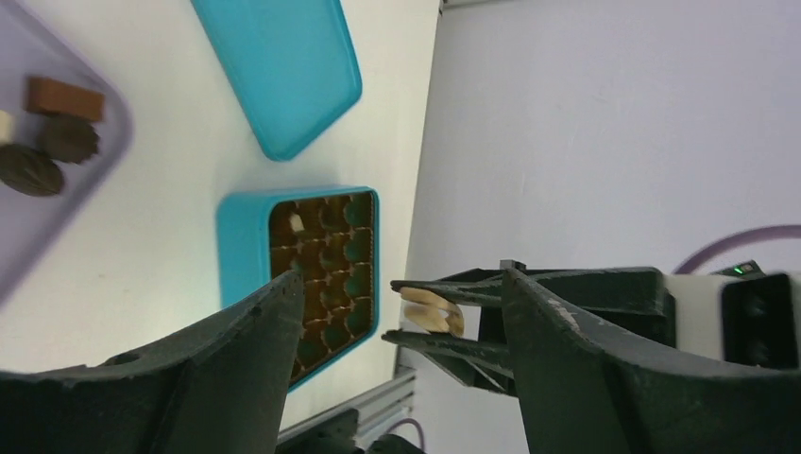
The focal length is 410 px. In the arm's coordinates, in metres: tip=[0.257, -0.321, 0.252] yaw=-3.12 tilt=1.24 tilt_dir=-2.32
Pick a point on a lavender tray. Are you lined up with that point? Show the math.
Lavender tray: pixel (34, 54)
Spot straight below the gripper: (63, 237)
Gap right in the picture ~ -0.004 m
Gap up in the picture ~ 0.108 m
Picture right, in the arm's axes = (cos(yaw), sin(yaw)) = (cos(-3.12), sin(-3.12)) = (-1.000, -0.022)
Picture up, in the arm's axes = (-sin(yaw), cos(yaw)) = (0.022, -1.000)
Move = gap right * picture right + gap up * picture up = -0.004 * (-1.000, -0.022) + 0.108 * (0.022, -1.000) = (0.006, -0.108) m
Goal = tip + move = (0.257, -0.321) + (0.006, -0.108) = (0.263, -0.429) m
Distance to move = sqrt(0.006**2 + (-0.108)**2) = 0.108 m
Lined up (within 0.02 m)? 0.108 >= 0.02, so no
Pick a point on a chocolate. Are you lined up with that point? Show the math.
Chocolate: pixel (31, 175)
Spot straight below the gripper: (63, 237)
Gap right in the picture ~ -0.017 m
Gap up in the picture ~ 0.039 m
Picture right, in the arm's axes = (cos(yaw), sin(yaw)) = (cos(-3.12), sin(-3.12)) = (-1.000, -0.022)
Picture up, in the arm's axes = (-sin(yaw), cos(yaw)) = (0.022, -1.000)
Move = gap right * picture right + gap up * picture up = -0.017 * (-1.000, -0.022) + 0.039 * (0.022, -1.000) = (0.018, -0.039) m
Goal = tip + move = (0.257, -0.321) + (0.018, -0.039) = (0.275, -0.360) m
Distance to move = sqrt(0.018**2 + (-0.039)**2) = 0.043 m
Lined up (within 0.02 m)? 0.043 >= 0.02, so no
